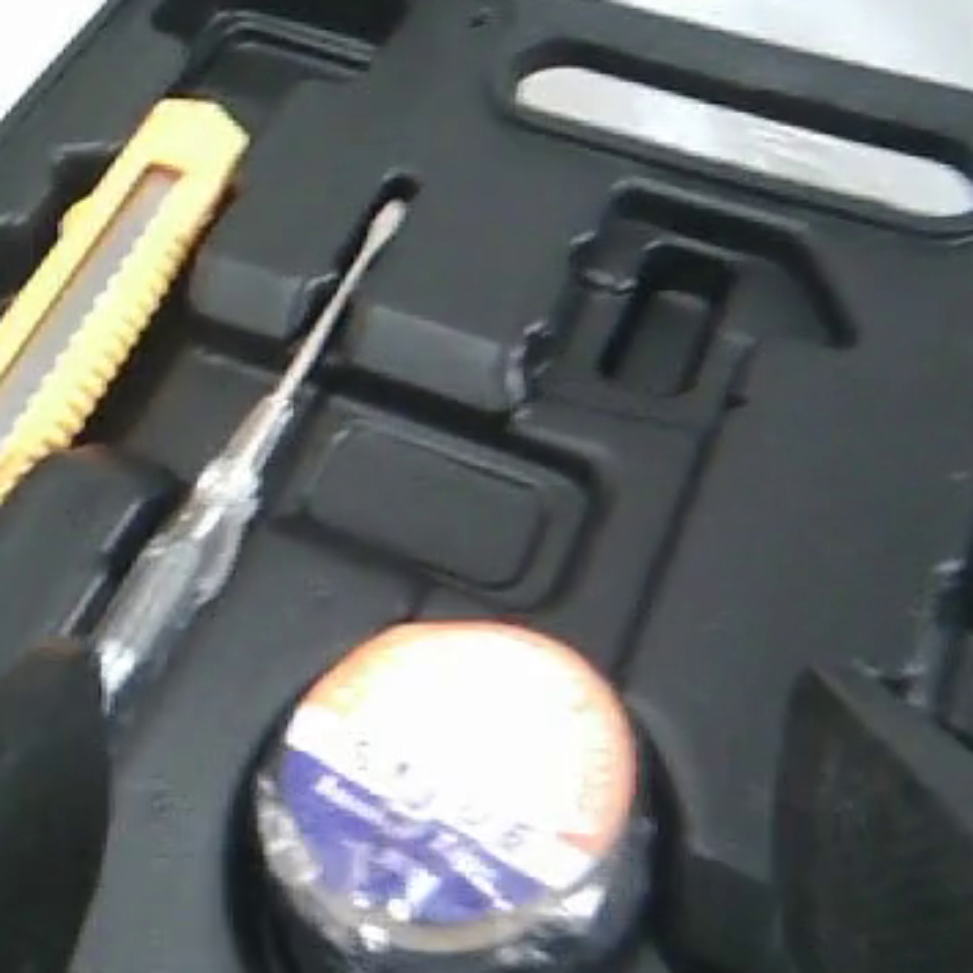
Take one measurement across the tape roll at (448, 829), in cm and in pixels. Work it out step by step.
Physical span ≈ 5.1 cm
Edge pixels: (262, 857), (636, 782)
Span in the image = sqrt((636 - 262)^2 + (857 - 782)^2) = 381 px
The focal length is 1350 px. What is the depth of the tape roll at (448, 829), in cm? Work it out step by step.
Distance from the camera = focal length * physical span / span in the image = 1350 * 5.1 / 381 = 18.1 cm
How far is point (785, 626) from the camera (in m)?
0.207
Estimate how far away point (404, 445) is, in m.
0.243
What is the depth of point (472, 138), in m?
0.268
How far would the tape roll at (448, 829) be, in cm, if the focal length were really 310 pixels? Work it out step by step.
Distance from the camera = focal length * physical span / span in the image = 310 * 5.1 / 381 = 4.1 cm
